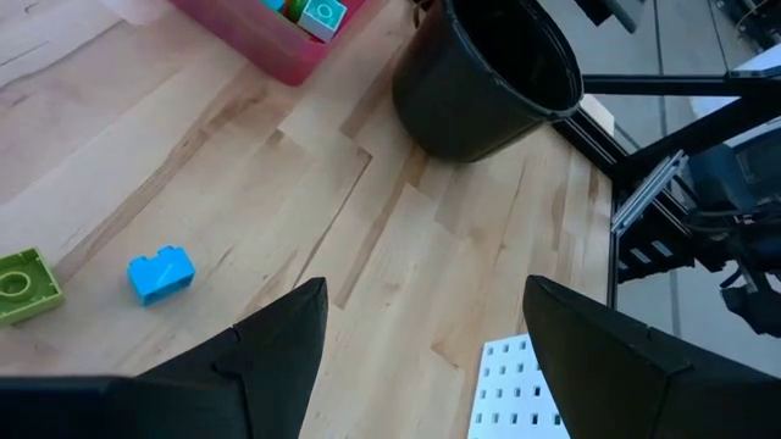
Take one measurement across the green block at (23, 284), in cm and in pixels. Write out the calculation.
True size: about 3.5 cm
Endpoints: (14, 254), (34, 315)
Size in pixels = sqrt((34 - 14)^2 + (315 - 254)^2) = 64 px
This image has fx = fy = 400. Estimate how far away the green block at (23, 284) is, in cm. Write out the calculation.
Distance from the camera = focal length * true size / size in pixels = 400 * 3.5 / 64 = 21.9 cm
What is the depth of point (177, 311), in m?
0.26
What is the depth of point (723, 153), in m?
2.07
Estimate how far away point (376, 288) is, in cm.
34.5
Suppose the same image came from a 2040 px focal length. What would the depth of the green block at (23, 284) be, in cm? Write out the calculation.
Distance from the camera = focal length * true size / size in pixels = 2040 * 3.5 / 64 = 111.6 cm
